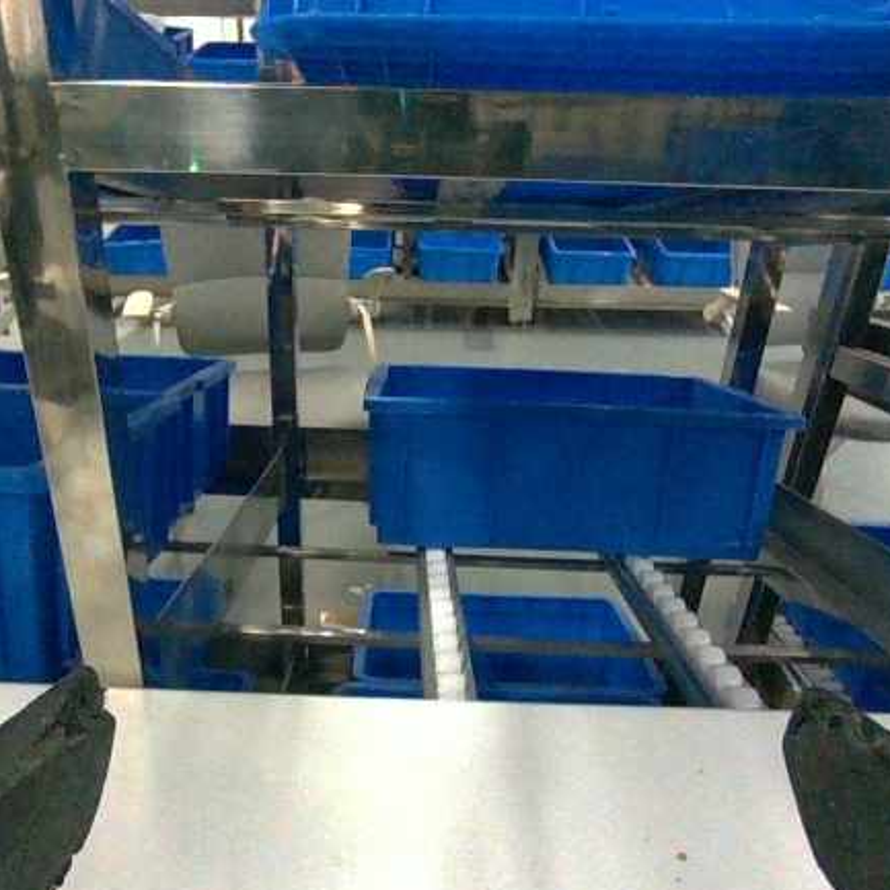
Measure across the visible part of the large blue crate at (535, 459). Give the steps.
Physical span ≈ 44.1 cm
Opposite edges: (371, 453), (775, 469)
Span in pixels = √((775 - 371)² + (469 - 453)²) = 404 px
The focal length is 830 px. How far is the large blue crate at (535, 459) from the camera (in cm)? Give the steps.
Depth = focal length × physical span / span in pixels = 830 × 44.1 / 404 = 90.6 cm
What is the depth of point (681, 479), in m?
0.905
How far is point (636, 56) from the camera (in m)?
0.355
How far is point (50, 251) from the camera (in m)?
0.398
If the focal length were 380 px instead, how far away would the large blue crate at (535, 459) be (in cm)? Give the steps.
Depth = focal length × physical span / span in pixels = 380 × 44.1 / 404 = 41.5 cm
